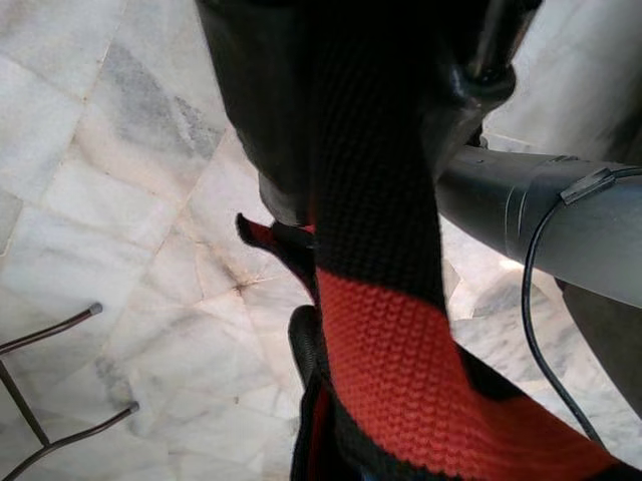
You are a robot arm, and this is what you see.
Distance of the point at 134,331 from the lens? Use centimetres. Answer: 87.0 centimetres
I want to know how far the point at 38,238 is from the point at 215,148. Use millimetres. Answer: 389 millimetres
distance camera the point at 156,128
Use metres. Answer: 0.704 metres
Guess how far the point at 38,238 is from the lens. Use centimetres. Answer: 77.4 centimetres
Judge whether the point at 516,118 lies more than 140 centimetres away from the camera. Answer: No
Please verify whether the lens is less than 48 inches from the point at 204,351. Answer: Yes
